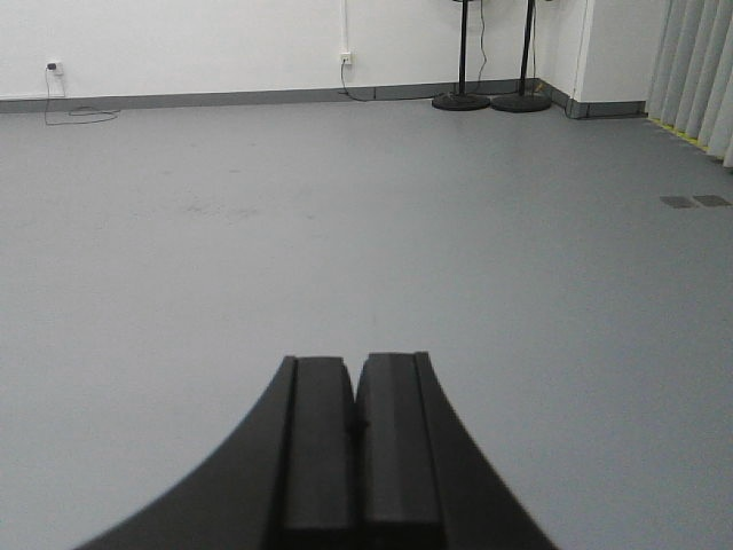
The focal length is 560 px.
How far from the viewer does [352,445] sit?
0.358 ft

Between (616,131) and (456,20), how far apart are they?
1.32 metres

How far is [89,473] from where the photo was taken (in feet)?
3.94

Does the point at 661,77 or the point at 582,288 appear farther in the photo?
the point at 661,77

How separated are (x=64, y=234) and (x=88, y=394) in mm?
1048

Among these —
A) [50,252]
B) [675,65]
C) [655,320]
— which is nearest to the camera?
[655,320]

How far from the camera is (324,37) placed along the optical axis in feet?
12.55

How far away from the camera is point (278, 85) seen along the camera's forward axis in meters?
3.98

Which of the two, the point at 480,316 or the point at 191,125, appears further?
the point at 191,125

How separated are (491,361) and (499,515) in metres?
1.44

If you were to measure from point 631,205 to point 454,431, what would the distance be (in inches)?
95.44

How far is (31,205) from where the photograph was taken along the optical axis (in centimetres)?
252.3

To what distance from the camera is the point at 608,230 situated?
2.09 m

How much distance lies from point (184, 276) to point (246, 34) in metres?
2.45

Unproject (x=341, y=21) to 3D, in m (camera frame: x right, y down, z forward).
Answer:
(-0.073, -1.530, 3.774)

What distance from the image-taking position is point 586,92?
3293 mm

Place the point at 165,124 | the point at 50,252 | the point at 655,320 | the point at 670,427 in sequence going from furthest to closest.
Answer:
the point at 165,124 → the point at 50,252 → the point at 655,320 → the point at 670,427

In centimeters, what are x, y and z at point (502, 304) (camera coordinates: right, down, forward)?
(44.5, 15.7, 169.2)

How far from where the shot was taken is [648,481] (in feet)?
3.70

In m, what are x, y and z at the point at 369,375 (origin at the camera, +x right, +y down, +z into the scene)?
(0.004, 0.029, 0.134)

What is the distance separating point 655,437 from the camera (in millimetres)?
1226

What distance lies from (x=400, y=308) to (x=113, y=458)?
2.787 ft
